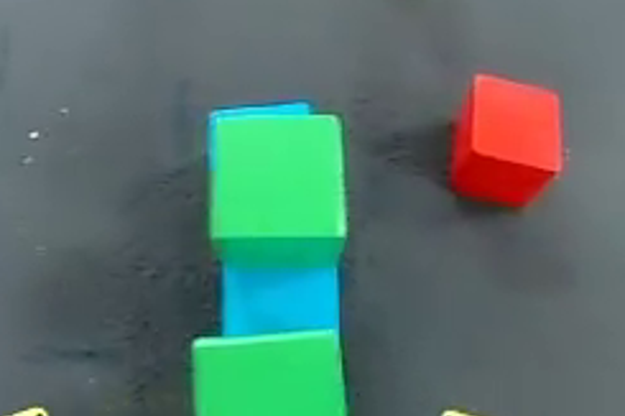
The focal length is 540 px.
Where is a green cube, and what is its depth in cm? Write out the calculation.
Position in the image: (271, 396)
Opposite edges: (194, 409), (345, 399)
Apparent size = √((345 - 194)² + (409 - 399)²) = 151 px
True size ≈ 3.1 cm
Depth = focal length · true size / apparent size = 540 · 3.1 / 151 = 11.1 cm
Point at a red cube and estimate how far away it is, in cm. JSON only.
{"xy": [508, 133], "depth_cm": 15.0}
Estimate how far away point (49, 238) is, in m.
0.187
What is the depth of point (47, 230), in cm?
18.7
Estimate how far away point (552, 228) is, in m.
0.169
